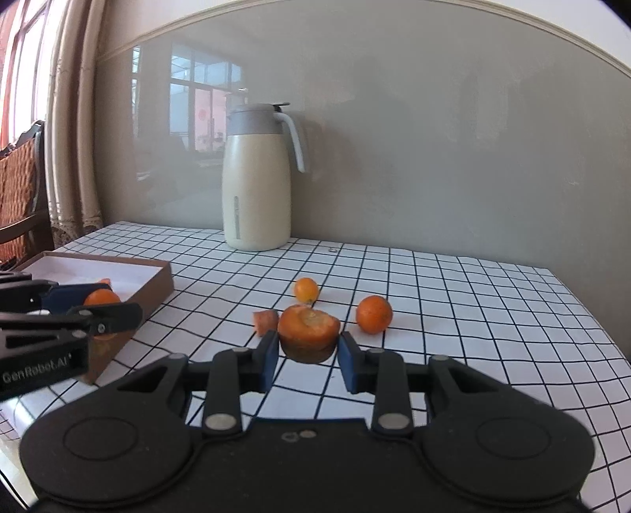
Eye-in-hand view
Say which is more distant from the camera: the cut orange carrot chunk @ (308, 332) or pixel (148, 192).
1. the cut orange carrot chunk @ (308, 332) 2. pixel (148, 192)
2

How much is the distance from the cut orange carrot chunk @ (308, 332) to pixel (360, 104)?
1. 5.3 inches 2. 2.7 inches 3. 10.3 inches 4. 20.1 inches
4

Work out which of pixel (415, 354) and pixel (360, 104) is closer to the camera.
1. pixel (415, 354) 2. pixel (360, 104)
1

